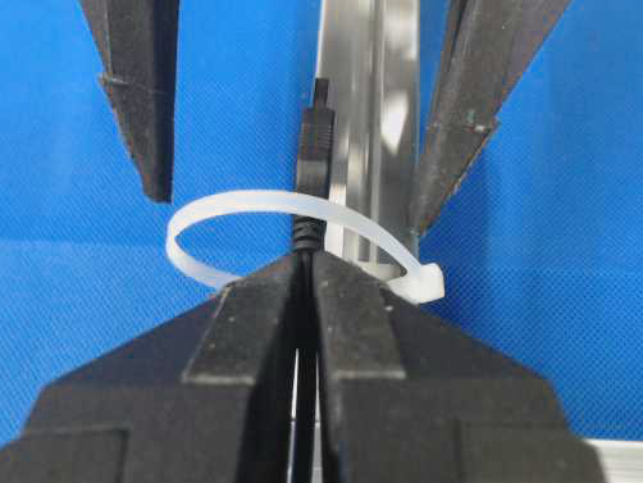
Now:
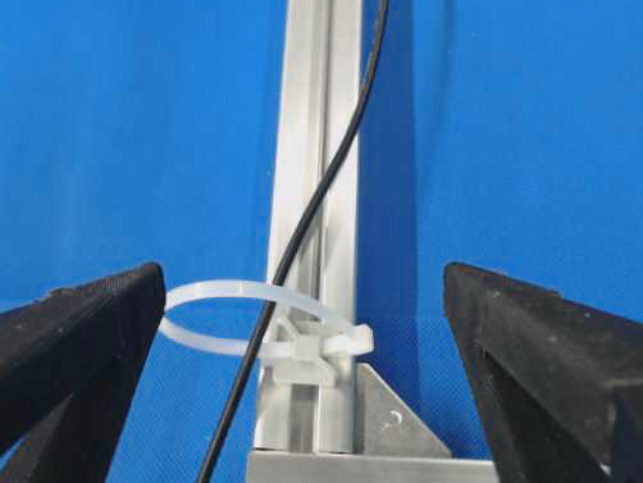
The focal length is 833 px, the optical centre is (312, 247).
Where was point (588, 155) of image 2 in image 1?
out of view
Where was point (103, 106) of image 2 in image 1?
hidden
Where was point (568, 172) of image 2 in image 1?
out of view
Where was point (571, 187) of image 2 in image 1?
out of view
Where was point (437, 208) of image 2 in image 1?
[512, 138]
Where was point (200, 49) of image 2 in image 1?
out of view
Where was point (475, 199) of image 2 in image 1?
[558, 128]
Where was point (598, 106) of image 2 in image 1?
out of view
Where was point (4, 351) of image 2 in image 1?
on the gripper
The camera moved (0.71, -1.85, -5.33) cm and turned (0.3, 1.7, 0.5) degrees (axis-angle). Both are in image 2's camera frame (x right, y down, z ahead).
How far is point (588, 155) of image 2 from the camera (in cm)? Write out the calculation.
In image 1: out of view, so can't triangulate
Estimated depth ~ 32.5 cm
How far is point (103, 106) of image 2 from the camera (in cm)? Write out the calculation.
In image 1: hidden, so can't triangulate
Estimated depth ~ 33.8 cm
